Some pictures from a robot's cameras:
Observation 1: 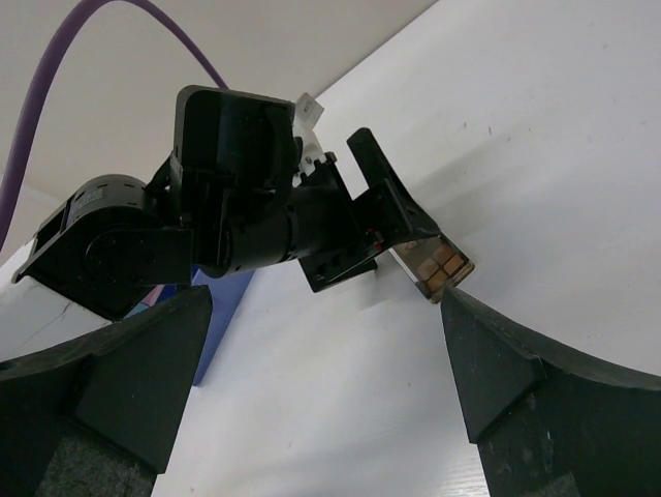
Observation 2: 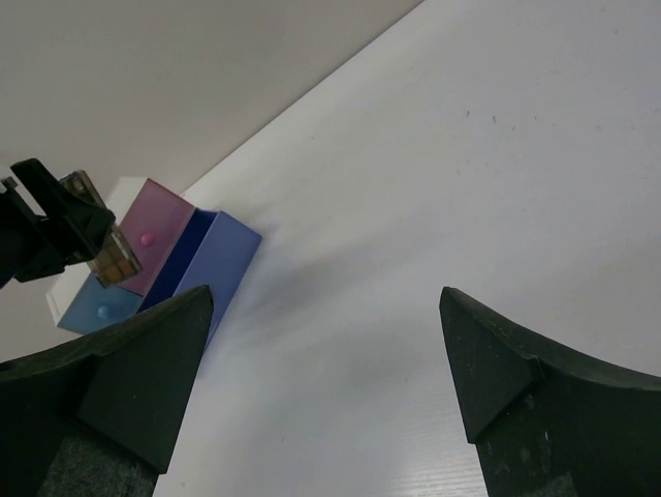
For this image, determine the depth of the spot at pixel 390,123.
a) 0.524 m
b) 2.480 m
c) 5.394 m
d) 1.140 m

a) 0.524 m

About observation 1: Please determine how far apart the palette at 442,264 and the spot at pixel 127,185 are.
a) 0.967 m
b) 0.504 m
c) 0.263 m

c) 0.263 m

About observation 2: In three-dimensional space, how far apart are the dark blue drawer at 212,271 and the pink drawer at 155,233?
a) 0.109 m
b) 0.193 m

a) 0.109 m

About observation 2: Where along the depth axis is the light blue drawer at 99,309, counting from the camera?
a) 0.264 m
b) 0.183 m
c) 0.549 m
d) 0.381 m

c) 0.549 m

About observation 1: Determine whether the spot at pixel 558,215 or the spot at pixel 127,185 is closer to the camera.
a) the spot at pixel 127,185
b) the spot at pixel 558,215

a) the spot at pixel 127,185

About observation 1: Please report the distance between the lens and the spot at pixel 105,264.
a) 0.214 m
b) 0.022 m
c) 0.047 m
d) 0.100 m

a) 0.214 m

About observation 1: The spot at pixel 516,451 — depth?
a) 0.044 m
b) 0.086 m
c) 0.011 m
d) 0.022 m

b) 0.086 m

